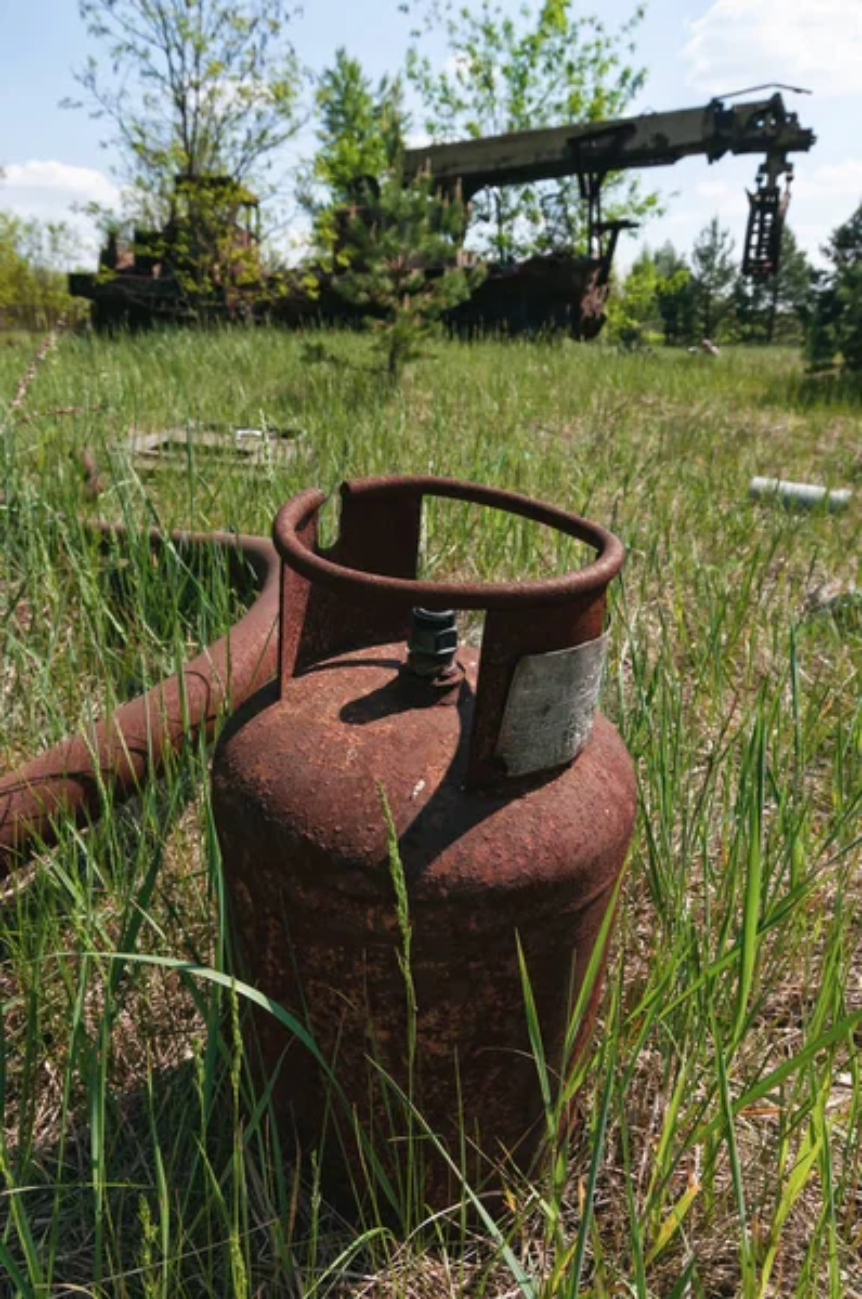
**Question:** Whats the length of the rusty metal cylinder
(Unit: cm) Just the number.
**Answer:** 44.9

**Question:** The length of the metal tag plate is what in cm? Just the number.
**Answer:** 10.5

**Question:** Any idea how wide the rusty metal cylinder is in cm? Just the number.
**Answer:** 26.0

